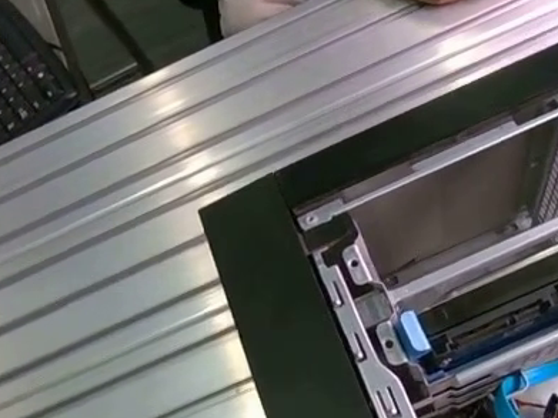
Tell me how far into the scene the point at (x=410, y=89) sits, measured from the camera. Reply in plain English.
Looking through the camera, the point at (x=410, y=89) is about 44.4 centimeters away.
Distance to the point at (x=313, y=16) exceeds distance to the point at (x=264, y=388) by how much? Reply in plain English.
Subtracting the depth of the point at (x=264, y=388) from that of the point at (x=313, y=16) gives 30.4 centimeters.
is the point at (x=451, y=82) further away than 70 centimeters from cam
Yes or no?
No.
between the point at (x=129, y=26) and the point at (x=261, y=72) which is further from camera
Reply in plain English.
Ranking the point at (x=129, y=26) and the point at (x=261, y=72) by depth, the farther comes out as the point at (x=129, y=26).
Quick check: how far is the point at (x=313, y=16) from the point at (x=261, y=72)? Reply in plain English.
The point at (x=261, y=72) lies at a distance from the point at (x=313, y=16) of about 6.8 centimeters.
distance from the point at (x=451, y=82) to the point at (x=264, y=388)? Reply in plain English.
Between the point at (x=451, y=82) and the point at (x=264, y=388), the distance is 31.9 centimeters.
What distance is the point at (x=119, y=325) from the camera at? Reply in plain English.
From where the picture was taken, the point at (x=119, y=325) is about 43.5 centimeters away.
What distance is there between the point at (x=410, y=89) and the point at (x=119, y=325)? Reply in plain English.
Going straight from the point at (x=410, y=89) to the point at (x=119, y=325) covers 28.8 centimeters.
